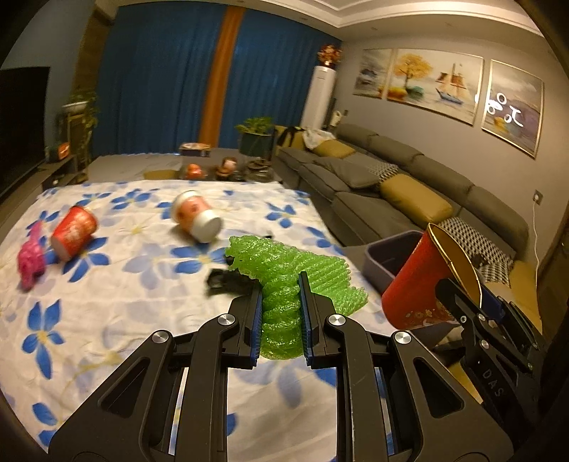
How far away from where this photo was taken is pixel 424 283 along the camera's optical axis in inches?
5.58

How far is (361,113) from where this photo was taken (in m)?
2.585

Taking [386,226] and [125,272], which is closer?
[125,272]

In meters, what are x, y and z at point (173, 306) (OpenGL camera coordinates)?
(-0.137, -0.101, -0.237)

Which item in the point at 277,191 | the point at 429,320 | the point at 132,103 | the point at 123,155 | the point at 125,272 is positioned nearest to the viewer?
the point at 429,320

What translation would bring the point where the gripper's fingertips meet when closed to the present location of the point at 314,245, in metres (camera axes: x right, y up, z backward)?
(0.065, -0.002, -0.298)

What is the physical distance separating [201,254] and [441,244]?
32.9 centimetres

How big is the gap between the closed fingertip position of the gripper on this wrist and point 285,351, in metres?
0.045

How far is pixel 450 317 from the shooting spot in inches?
4.91

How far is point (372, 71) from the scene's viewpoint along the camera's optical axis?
7.310ft

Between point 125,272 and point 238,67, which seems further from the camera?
point 238,67

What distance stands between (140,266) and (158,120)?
121.71 inches

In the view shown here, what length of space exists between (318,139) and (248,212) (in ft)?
7.844

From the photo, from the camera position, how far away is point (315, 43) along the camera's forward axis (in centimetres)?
255.4

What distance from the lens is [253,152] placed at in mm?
1296

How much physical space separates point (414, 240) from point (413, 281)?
1.245ft

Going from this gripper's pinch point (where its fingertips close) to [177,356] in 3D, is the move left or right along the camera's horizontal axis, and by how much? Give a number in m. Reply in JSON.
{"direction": "left", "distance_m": 0.037}

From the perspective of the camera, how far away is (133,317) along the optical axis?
201mm

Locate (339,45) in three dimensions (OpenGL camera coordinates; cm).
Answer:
(98.1, 311.0, -266.0)

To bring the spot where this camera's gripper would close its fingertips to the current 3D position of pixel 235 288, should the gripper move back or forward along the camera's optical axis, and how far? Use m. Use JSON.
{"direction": "forward", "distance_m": 0.149}

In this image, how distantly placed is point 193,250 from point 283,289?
0.274m

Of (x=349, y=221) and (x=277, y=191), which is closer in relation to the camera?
(x=277, y=191)

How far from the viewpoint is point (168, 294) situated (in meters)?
0.250

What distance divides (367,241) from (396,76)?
7.230 ft

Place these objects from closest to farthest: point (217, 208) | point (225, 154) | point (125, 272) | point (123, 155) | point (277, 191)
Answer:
point (125, 272), point (217, 208), point (277, 191), point (225, 154), point (123, 155)

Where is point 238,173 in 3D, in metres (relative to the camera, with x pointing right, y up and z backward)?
(-0.241, 0.293, -1.163)

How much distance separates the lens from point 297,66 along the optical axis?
2716mm
